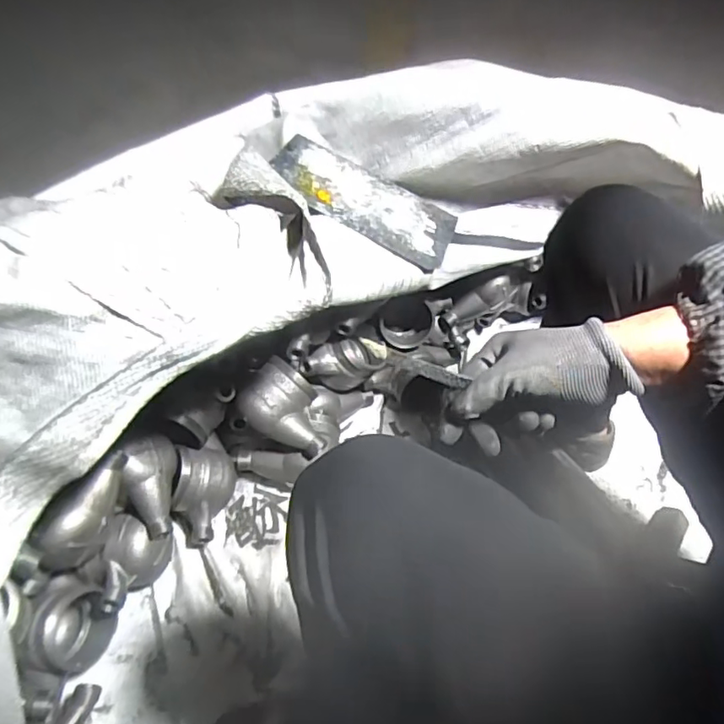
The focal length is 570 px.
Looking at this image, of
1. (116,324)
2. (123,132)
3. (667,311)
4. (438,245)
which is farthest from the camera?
(123,132)

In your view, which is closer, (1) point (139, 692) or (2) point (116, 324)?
(2) point (116, 324)

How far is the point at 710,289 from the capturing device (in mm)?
342

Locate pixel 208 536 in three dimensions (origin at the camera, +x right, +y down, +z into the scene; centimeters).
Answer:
(-17.7, 20.2, 69.0)

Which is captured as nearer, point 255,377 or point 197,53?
point 255,377

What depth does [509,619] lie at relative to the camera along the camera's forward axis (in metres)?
0.319

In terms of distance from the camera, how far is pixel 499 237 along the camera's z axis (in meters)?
0.709

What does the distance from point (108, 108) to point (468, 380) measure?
131.1 cm

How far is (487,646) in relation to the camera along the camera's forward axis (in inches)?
12.44

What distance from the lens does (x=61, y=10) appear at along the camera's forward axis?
1121 millimetres

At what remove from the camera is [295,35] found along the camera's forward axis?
113.5 cm

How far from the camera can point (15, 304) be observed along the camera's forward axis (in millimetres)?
391

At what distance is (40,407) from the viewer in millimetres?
444

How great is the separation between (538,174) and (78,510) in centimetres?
61.6

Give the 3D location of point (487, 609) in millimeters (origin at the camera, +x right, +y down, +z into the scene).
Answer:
(71, 139, 321)

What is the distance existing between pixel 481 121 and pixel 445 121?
44mm

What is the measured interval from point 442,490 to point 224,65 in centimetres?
128.5

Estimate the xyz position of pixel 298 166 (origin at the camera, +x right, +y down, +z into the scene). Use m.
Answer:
(-0.074, -0.232, 0.665)

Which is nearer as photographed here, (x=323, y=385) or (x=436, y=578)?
(x=436, y=578)

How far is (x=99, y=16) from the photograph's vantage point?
113.3cm

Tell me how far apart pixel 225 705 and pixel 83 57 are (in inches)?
49.45

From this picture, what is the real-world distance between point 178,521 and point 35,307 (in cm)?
40.1

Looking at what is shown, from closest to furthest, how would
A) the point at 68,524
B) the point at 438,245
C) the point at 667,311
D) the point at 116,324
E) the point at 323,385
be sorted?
1. the point at 667,311
2. the point at 116,324
3. the point at 68,524
4. the point at 438,245
5. the point at 323,385
